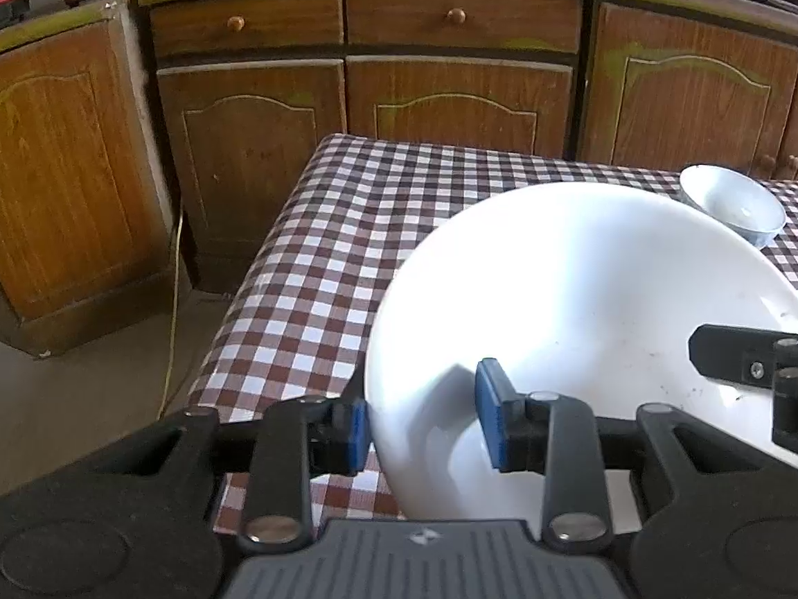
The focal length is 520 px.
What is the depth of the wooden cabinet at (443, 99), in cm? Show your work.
Physical size ≈ 36.5 cm
Opposite edges: (347, 89), (569, 112)
Apparent size = √((569 - 347)² + (112 - 89)²) = 223 px
Distance = focal length × physical size / apparent size = 520 × 36.5 / 223 = 85.1 cm
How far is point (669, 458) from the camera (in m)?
0.075
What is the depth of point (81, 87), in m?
0.727
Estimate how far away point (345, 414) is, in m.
0.108
